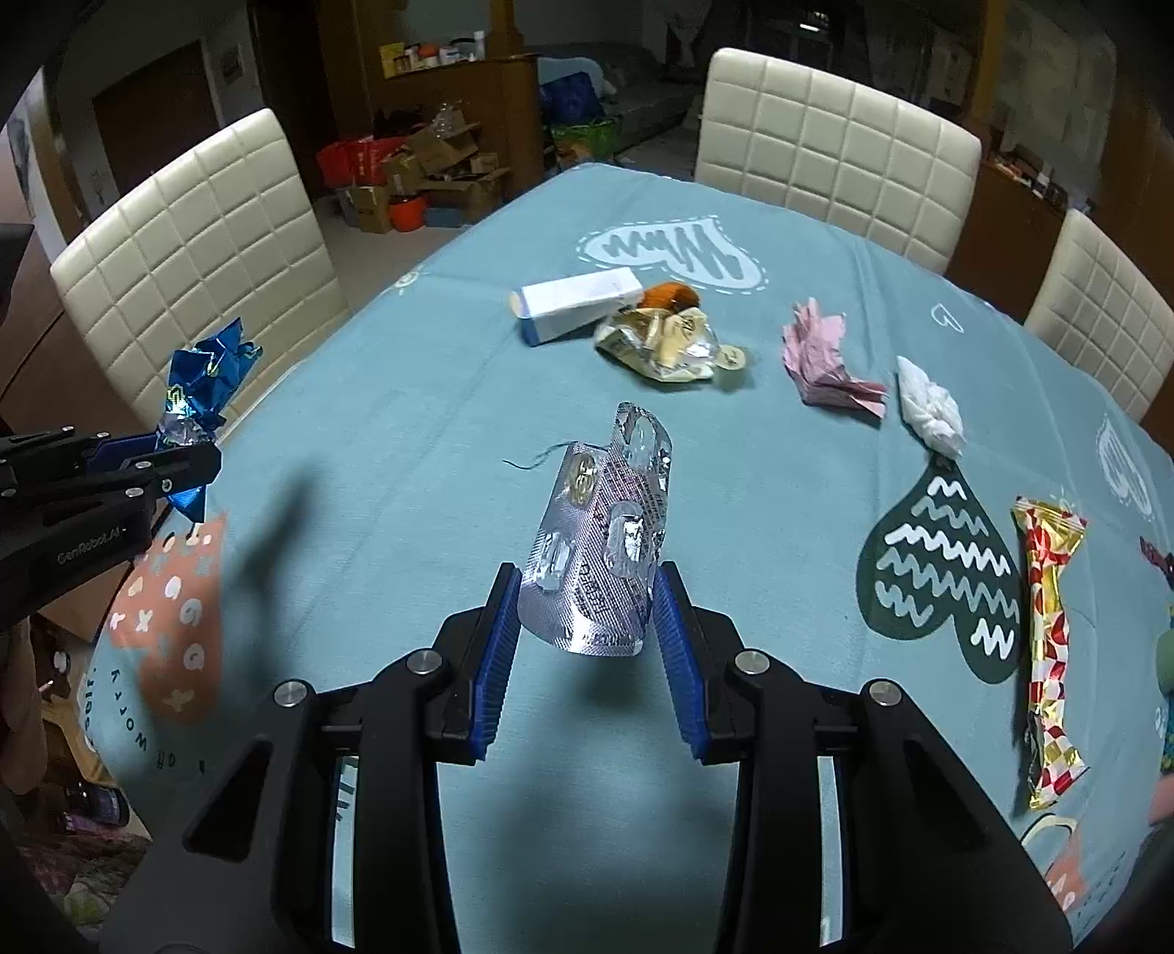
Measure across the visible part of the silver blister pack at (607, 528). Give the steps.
Physical size ≈ 3.5 cm
Edge pixels: (543, 517), (663, 538)
Size in the image = sqrt((663 - 543)^2 + (538 - 517)^2) = 122 px
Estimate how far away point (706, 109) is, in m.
0.46
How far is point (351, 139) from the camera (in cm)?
174.7
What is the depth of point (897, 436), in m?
0.25
